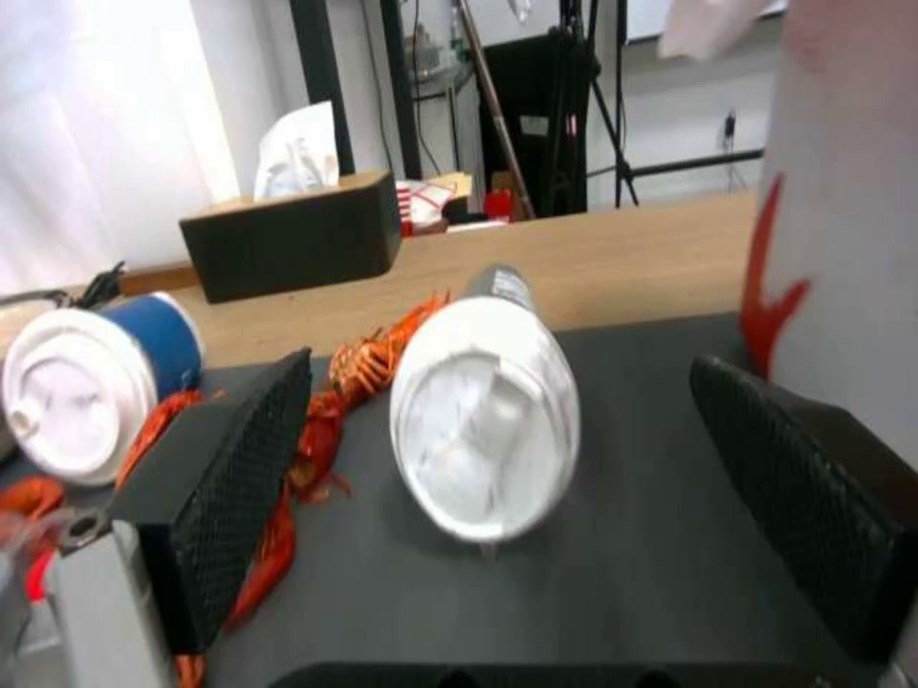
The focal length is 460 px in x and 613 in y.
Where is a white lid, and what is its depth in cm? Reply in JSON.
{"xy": [87, 388], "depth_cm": 28.8}
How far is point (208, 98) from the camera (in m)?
0.567
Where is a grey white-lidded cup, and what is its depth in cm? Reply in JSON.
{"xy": [484, 419], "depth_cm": 20.1}
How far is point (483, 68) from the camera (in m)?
2.284
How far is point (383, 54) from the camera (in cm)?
112.6
